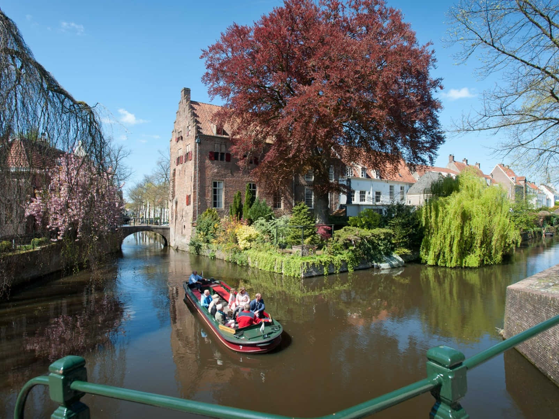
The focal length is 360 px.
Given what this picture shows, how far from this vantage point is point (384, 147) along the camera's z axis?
66.5ft

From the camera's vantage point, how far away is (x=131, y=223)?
149ft

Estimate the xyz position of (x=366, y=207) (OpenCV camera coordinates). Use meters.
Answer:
(8.34, -0.19, 34.78)

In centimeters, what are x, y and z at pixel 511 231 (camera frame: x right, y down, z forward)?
(1312, 123, 2025)

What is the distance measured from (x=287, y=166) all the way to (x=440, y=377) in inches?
820

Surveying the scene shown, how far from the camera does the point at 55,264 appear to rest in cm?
1936

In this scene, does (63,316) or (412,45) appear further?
(412,45)

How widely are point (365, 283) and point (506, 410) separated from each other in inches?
405

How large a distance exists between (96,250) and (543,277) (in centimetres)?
1144

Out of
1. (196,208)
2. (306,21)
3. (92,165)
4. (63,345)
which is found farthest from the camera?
(196,208)

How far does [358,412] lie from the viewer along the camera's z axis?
1.35 m

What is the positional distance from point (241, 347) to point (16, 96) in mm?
6878

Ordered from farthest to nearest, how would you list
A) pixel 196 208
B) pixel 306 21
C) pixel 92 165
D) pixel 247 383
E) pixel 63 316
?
pixel 196 208 > pixel 306 21 > pixel 63 316 > pixel 247 383 > pixel 92 165

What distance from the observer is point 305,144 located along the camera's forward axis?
18533mm

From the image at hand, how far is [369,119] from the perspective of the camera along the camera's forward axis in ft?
60.0

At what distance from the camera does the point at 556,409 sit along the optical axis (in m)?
6.46

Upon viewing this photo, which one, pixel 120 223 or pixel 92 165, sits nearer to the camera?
pixel 92 165

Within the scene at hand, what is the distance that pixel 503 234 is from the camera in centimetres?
1985

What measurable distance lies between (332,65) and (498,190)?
1182 cm

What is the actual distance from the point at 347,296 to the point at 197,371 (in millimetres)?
7607

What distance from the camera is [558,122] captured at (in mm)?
8361

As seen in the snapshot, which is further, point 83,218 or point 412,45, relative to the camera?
point 412,45

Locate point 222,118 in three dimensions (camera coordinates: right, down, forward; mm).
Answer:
(-3399, -5434, 21868)
